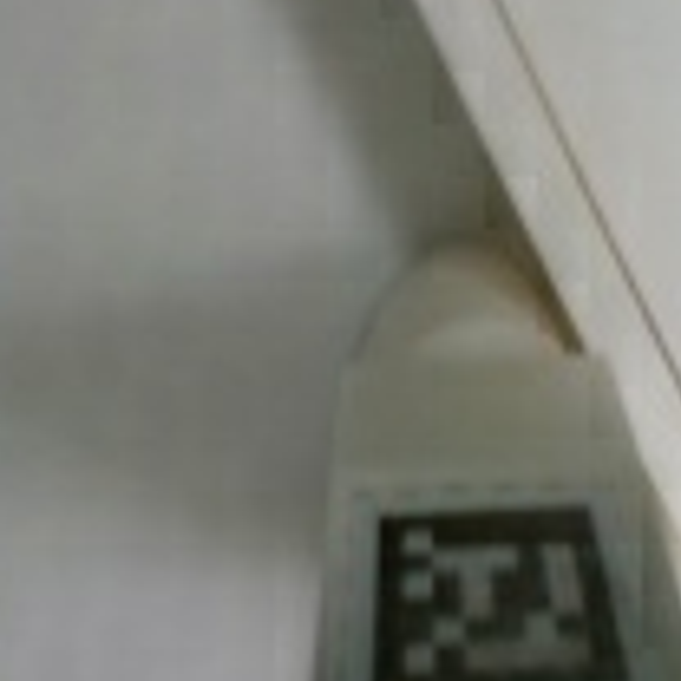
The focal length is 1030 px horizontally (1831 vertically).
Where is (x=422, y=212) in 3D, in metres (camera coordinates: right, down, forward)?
(0.011, -0.010, 0.143)

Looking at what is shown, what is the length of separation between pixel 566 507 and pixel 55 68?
0.283ft

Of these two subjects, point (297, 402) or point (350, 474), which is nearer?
point (350, 474)

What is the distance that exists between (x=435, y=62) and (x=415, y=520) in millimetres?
64

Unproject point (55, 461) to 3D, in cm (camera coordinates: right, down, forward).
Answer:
(-4.0, 1.0, 15.1)

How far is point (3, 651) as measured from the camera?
155 millimetres

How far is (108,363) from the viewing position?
148 millimetres

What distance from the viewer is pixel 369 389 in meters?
0.099

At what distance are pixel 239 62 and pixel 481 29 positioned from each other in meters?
0.040

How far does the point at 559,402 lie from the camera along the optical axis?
95 millimetres

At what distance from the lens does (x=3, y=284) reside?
0.148m

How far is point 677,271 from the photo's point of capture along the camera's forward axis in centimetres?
11.6

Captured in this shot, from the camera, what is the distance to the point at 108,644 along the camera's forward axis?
0.505 ft

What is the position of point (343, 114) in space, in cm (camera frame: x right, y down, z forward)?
(0.1, -1.7, 14.2)

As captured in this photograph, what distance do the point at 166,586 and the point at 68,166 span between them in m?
0.036

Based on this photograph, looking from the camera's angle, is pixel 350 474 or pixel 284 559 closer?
pixel 350 474

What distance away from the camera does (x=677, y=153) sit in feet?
0.374

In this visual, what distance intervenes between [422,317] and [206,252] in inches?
1.26

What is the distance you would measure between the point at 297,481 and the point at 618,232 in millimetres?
54

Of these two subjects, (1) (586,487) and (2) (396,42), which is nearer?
(1) (586,487)

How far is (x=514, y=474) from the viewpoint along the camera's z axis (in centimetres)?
8.8
